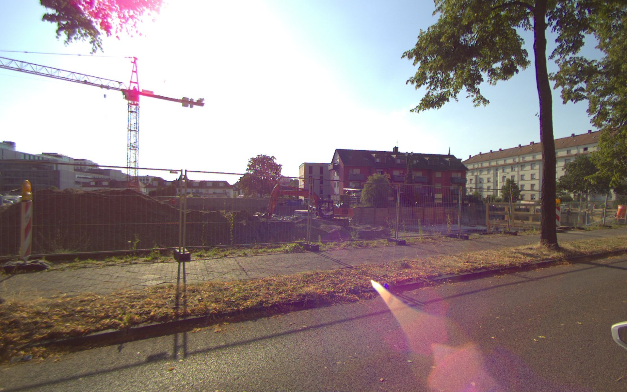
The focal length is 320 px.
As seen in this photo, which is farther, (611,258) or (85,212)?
(85,212)

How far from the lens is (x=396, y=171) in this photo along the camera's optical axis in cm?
7801

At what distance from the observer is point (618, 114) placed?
17.8 metres

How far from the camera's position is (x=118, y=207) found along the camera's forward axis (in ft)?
48.5

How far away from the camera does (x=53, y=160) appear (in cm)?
634

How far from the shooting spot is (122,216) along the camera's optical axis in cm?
1465

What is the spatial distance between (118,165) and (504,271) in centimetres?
865

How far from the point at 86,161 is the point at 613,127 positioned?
23986 millimetres

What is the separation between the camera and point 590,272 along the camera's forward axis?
7122 millimetres

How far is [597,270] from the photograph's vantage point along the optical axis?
7302mm

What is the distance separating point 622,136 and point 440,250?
693 inches

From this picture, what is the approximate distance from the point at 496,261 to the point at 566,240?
570 cm

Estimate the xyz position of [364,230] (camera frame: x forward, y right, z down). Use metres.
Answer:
(37.15, 5.61, 3.55)

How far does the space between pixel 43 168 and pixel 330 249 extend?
21.6 ft

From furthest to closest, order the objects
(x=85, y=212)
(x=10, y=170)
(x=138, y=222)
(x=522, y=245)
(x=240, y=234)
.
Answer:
1. (x=240, y=234)
2. (x=138, y=222)
3. (x=85, y=212)
4. (x=522, y=245)
5. (x=10, y=170)

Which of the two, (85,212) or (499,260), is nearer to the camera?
(499,260)

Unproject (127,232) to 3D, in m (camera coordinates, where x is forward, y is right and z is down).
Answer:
(14.05, -8.23, 1.44)

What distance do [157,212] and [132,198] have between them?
4.23 ft

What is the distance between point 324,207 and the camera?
38652 millimetres

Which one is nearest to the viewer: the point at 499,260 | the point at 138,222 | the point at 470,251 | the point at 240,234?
the point at 499,260

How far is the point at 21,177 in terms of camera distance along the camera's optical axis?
604cm

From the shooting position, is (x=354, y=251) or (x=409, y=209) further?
(x=409, y=209)

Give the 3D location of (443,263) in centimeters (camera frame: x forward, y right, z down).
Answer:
(723, 288, 141)
